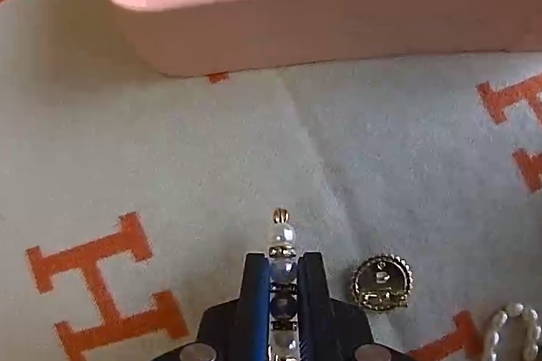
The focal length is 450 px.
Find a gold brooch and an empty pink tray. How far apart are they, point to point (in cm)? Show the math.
Gold brooch: pixel (382, 281), depth ≈ 13.6 cm
Empty pink tray: pixel (453, 23), depth ≈ 13.5 cm
Gap across the image ≈ 8.6 cm
Depth gap = 13.6 − 13.5 = 0.1 cm
Straight-line distance = √(gap across the image² + depth gap²) = √(8.6² + 0.1²) = 8.6 cm
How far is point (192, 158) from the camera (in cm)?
15.0
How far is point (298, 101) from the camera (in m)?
0.154
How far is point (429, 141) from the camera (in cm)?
15.1
